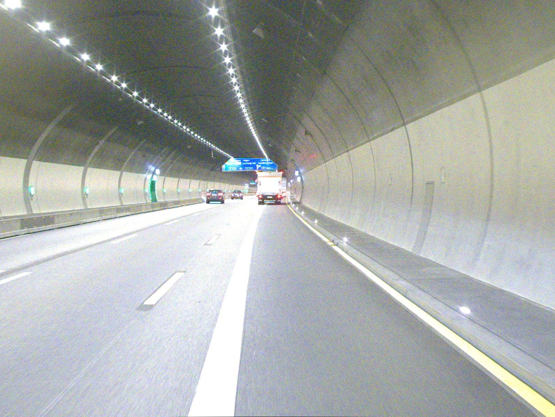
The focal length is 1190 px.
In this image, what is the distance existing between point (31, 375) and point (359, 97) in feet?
97.6

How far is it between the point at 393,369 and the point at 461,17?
9.66 m

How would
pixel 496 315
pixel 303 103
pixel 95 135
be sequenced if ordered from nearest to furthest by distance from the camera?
1. pixel 496 315
2. pixel 303 103
3. pixel 95 135

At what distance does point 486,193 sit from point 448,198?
438 cm

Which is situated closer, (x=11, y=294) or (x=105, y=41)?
(x=11, y=294)

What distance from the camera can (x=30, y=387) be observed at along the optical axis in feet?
29.2

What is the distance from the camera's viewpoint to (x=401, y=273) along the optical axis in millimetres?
20777

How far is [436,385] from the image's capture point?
9.35 meters

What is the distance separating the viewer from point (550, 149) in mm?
15754

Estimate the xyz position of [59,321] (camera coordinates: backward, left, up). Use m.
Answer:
(-13.34, 2.45, -1.27)

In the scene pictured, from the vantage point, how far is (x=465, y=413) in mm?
8215

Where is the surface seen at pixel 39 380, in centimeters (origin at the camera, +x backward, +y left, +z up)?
(-931, 187, -134)

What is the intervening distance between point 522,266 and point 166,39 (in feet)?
128

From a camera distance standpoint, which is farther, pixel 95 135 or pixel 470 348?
pixel 95 135

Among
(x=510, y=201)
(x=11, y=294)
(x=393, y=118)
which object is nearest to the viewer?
(x=11, y=294)

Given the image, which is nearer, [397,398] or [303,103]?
[397,398]

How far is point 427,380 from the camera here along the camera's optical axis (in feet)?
31.6

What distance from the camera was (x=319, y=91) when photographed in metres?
48.6

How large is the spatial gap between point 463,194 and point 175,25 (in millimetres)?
28330

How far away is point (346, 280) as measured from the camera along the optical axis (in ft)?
65.3

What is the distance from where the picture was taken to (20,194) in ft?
201

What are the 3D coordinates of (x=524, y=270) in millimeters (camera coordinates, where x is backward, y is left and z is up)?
(-16258, -3373, -840)

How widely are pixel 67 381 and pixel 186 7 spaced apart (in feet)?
114
